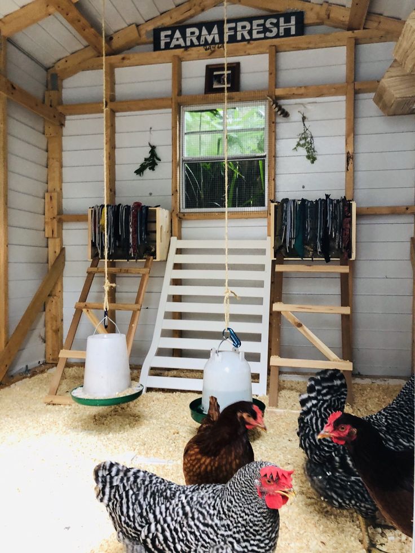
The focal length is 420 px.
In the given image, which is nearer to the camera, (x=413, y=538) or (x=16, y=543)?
(x=413, y=538)

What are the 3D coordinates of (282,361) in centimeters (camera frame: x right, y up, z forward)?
(67, -75, 368)

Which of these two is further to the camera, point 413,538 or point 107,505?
point 107,505

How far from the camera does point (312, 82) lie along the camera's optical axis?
179 inches

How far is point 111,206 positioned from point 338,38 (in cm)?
297

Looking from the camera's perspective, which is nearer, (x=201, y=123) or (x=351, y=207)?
(x=351, y=207)

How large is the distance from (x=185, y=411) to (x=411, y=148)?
3.50 m

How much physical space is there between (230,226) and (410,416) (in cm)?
307

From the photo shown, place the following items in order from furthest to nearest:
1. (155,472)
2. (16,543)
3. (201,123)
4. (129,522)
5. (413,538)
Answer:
(201,123)
(155,472)
(16,543)
(129,522)
(413,538)

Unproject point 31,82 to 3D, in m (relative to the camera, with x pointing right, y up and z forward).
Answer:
(-2.03, 2.24, 4.80)

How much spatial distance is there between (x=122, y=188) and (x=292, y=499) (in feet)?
12.6

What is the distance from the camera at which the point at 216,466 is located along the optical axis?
1856 mm

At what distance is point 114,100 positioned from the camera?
4.95 metres

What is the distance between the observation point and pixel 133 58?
4.80 meters

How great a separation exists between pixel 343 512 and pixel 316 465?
0.25m

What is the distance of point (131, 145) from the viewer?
16.2ft

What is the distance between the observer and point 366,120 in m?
4.43

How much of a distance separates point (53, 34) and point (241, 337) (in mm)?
3930

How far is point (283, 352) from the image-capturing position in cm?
468

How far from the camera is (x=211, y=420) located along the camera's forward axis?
2.16m

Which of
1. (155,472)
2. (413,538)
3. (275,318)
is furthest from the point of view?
(275,318)

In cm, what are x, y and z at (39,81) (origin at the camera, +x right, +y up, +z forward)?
(-200, 232, 493)

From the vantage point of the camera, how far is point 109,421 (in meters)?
3.32
